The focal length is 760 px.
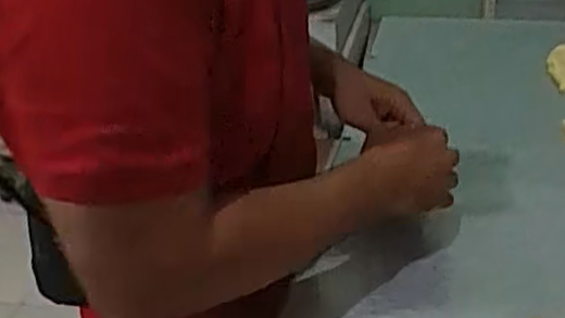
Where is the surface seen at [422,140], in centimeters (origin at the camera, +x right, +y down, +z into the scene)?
(12.7, -1.7, 68.0)

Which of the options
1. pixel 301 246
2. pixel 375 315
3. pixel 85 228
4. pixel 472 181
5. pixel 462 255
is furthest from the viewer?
pixel 472 181

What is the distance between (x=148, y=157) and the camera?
52.2 cm

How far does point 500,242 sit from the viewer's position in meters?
0.772

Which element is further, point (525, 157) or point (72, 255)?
point (525, 157)

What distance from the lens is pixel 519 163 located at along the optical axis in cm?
90.0

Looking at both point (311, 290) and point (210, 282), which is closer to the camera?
point (210, 282)

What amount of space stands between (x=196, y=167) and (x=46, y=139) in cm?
11.2

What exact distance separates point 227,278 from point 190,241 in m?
0.050

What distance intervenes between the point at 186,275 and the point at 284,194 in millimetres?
111

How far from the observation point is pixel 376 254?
0.757 metres

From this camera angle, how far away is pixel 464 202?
0.815 metres

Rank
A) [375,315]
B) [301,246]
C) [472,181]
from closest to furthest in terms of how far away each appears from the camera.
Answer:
[301,246]
[375,315]
[472,181]

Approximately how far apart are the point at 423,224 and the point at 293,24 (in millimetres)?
242

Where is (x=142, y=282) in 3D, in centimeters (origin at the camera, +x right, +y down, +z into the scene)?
(-10.0, 9.0, 55.8)

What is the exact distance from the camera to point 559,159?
0.894 metres

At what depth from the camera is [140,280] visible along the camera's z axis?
0.559m

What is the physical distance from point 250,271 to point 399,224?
0.220m

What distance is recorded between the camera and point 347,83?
0.819 m

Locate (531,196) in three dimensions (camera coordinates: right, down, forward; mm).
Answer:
(286, 44, 848)

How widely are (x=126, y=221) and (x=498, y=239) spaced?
42.0cm

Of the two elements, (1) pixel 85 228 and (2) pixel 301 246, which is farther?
(2) pixel 301 246

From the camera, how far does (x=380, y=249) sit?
0.756 m
